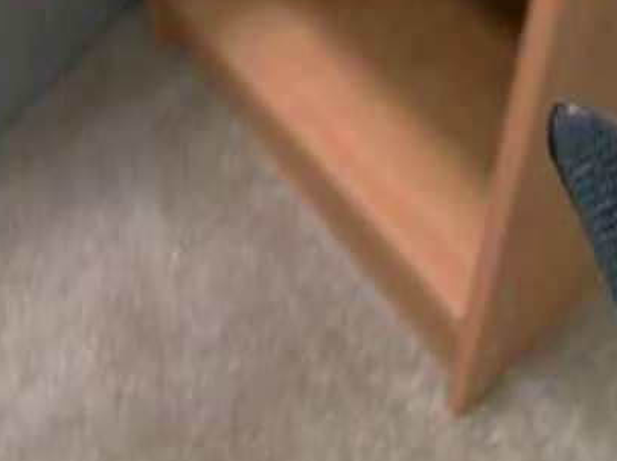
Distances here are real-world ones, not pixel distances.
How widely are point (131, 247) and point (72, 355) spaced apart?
0.089 metres

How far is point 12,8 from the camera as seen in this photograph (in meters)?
0.609

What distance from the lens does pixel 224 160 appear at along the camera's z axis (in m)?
0.664

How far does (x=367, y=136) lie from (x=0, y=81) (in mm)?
329

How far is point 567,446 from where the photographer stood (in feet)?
1.766

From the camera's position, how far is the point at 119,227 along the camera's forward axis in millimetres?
621

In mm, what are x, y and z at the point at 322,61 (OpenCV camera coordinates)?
(9, -107, 630)

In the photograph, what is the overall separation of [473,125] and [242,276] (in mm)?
197

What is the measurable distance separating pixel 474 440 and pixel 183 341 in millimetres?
207

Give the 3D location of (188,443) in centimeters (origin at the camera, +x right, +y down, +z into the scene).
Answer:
(-8.6, 11.1, 52.5)

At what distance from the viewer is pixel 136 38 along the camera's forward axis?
73.2cm

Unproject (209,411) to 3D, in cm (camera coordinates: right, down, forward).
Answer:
(-7.3, 9.6, 53.8)

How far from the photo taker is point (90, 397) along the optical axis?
21.21 inches

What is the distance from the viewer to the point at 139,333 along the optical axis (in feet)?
1.867

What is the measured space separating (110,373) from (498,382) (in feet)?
0.903

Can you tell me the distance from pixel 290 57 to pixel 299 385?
210mm

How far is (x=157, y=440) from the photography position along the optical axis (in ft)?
1.723

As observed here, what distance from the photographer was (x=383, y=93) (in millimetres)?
614
